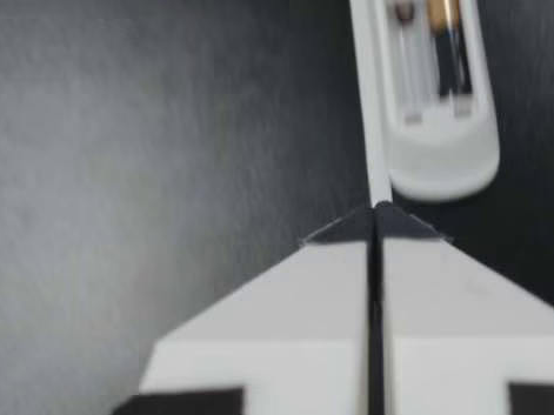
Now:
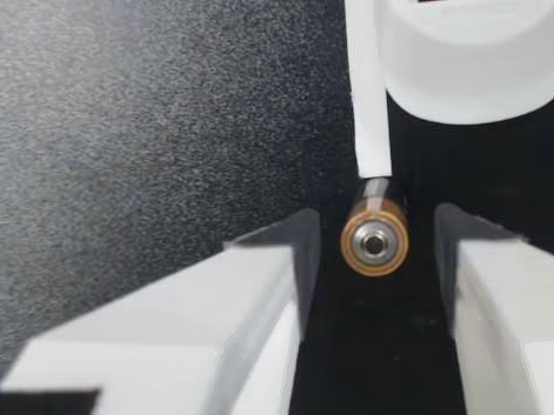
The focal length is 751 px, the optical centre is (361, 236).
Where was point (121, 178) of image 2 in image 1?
[224, 239]
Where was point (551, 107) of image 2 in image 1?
[487, 195]
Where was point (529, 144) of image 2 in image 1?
[479, 215]
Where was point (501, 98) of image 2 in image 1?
[456, 179]
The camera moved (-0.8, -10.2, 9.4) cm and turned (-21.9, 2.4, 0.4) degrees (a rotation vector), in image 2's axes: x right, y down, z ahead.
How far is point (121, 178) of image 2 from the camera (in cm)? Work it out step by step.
In image 1: (224, 239)
Lens distortion: small
Corrected for the turn = (224, 239) rotated by (21.9, -2.4, -0.4) degrees = (178, -63)
Parallax in y = -63 - 178 = -241 px
Pixels from centre = -63 - 236 = -299 px
Depth = (focal length × move down - pixels from centre × move ahead) / parallax = (751 × (-10.2) - (-299) × 9.4) / (-241) = (-7660.2 - (-2810.6)) / (-241) = -4849.6 / (-241) = 20.1 cm
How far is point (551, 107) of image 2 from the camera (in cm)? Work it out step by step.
In image 1: (487, 195)
Lens distortion: small
Corrected for the turn = (487, 195) rotated by (21.9, -2.4, -0.4) degrees = (464, -114)
Parallax in y = -114 - 107 = -221 px
Pixels from centre = -114 - 236 = -350 px
Depth = (focal length × move down - pixels from centre × move ahead) / parallax = (751 × (-10.2) - (-350) × 9.4) / (-221) = (-7660.2 - (-3290)) / (-221) = -4370.2 / (-221) = 19.8 cm
